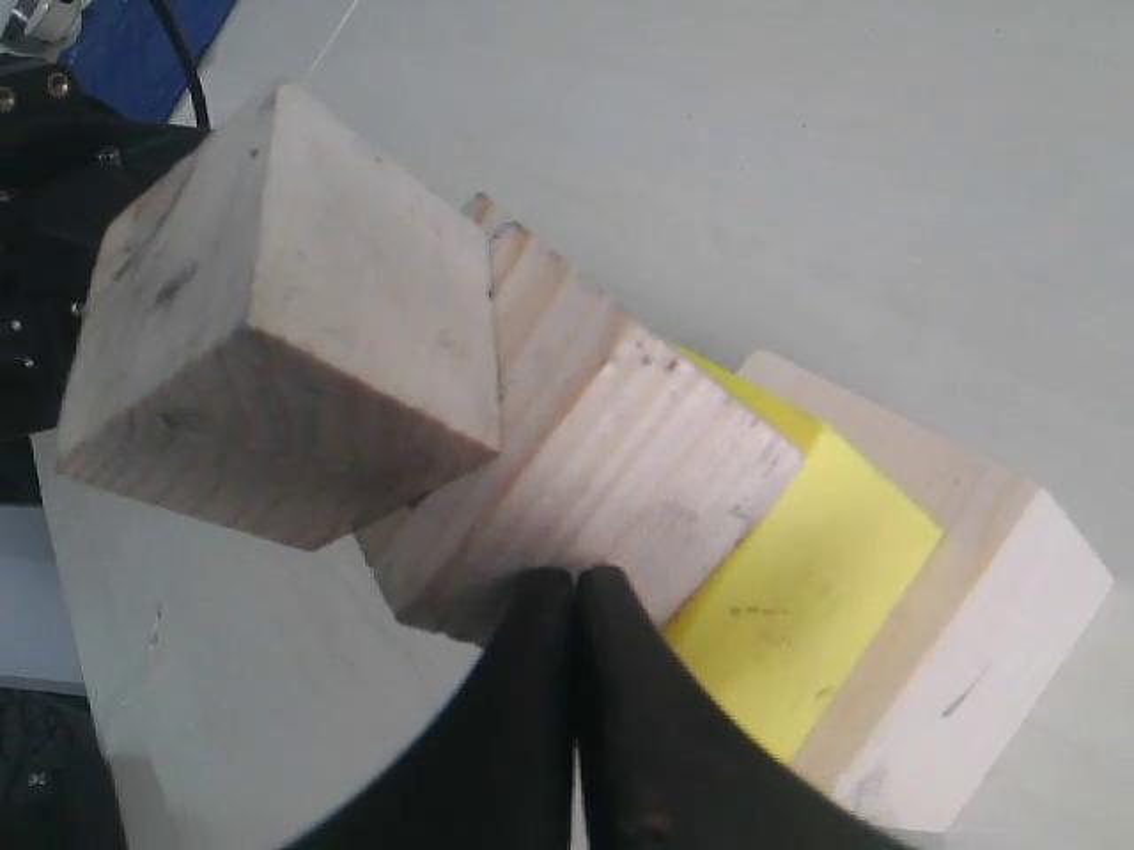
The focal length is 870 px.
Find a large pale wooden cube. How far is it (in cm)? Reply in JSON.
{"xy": [286, 379], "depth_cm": 9.9}
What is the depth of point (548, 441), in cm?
11.9
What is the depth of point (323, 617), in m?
0.43
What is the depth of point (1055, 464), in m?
0.25
